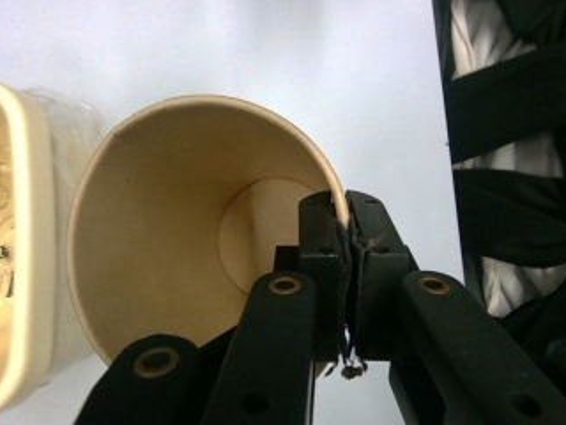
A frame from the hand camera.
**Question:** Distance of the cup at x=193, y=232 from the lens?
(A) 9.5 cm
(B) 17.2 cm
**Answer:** (B) 17.2 cm

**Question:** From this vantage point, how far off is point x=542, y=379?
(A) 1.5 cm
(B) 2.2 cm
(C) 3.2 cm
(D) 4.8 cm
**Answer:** (D) 4.8 cm

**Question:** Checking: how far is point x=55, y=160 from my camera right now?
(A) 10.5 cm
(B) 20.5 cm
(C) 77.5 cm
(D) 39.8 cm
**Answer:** (B) 20.5 cm

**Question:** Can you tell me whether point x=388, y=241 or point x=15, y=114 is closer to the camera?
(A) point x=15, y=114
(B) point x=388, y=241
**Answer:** (B) point x=388, y=241

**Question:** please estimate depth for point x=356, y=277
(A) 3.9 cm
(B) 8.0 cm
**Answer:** (B) 8.0 cm

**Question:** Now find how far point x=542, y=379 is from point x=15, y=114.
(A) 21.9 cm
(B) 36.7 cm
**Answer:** (A) 21.9 cm

